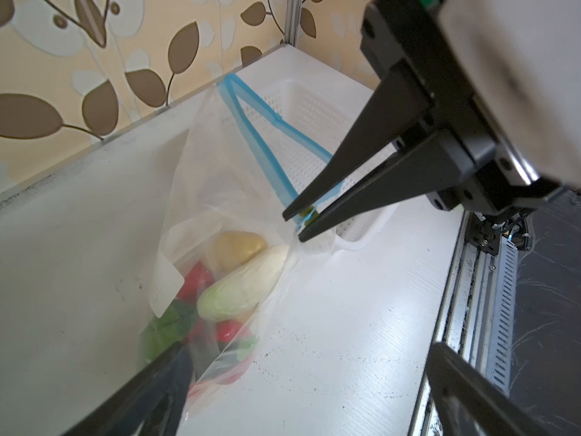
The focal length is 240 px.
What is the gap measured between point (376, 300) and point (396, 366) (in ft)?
0.310

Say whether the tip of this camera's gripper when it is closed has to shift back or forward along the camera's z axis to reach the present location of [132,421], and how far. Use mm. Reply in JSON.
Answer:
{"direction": "back", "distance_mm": 25}

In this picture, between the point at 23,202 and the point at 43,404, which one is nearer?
the point at 43,404

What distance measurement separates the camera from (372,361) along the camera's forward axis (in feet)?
1.190

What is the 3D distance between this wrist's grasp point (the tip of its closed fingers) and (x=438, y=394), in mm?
49

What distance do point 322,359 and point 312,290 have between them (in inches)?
3.86

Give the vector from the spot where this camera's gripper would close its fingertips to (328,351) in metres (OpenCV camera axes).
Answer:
(0.052, 0.138, 0.271)

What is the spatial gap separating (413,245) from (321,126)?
31.4 cm

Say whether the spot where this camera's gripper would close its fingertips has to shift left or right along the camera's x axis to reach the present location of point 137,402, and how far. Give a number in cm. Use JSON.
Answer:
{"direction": "left", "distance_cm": 4.9}

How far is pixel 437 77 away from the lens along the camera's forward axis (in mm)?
83

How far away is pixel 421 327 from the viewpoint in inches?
15.53

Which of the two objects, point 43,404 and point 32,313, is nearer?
point 43,404

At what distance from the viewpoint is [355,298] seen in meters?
0.410

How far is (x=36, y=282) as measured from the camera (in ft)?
1.236

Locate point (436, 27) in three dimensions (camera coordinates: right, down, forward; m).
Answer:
(0.052, -0.063, 0.081)

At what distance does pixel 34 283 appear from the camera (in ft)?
1.233

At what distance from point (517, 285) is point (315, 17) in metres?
0.906

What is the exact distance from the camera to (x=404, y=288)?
427mm

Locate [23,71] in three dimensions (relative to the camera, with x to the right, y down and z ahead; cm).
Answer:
(-40.2, -20.8, 40.3)

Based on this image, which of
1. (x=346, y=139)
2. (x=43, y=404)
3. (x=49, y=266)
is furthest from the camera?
(x=49, y=266)

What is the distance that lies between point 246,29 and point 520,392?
97.0 centimetres

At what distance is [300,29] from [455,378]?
3.363 ft

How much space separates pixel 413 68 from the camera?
3.38 inches

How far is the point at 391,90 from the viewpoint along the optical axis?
8.9cm

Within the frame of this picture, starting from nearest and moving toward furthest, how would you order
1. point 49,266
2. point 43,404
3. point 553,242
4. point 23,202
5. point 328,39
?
point 43,404, point 49,266, point 23,202, point 553,242, point 328,39

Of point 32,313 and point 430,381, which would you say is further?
point 32,313

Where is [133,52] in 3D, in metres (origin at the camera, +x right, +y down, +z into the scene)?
(-0.309, -0.307, 0.509)
